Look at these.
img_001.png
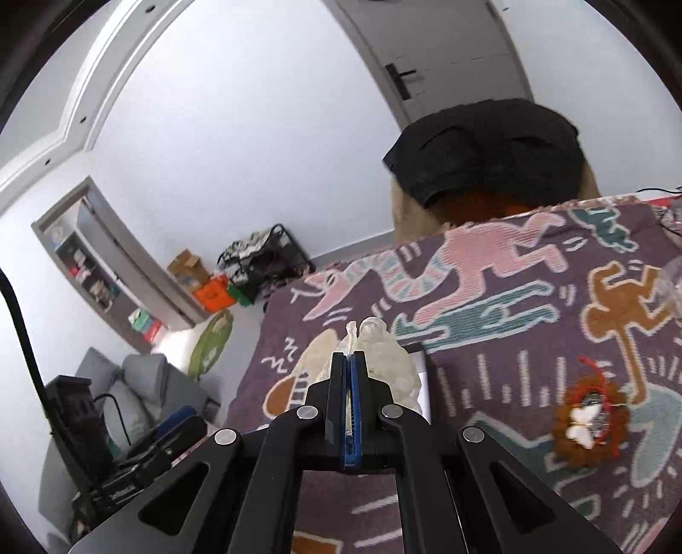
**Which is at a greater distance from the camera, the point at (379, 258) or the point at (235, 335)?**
The point at (235, 335).

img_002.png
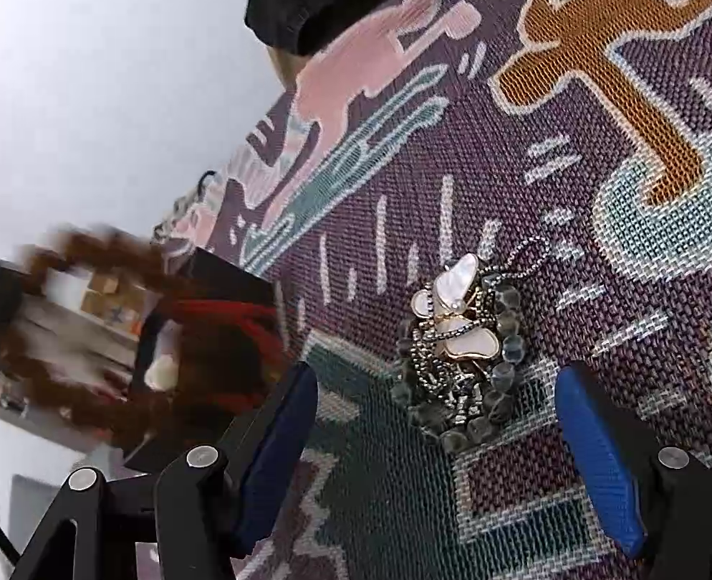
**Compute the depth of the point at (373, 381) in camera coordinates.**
19.0cm.

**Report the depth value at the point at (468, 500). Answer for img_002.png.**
13.2cm.

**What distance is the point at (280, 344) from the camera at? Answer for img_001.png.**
43.6cm.

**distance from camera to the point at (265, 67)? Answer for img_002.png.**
153.9cm.

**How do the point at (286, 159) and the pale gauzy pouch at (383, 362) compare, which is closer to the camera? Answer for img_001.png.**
The pale gauzy pouch at (383, 362).

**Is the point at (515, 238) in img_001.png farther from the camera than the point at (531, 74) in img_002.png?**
Yep.

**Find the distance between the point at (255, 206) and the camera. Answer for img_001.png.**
176.2cm.

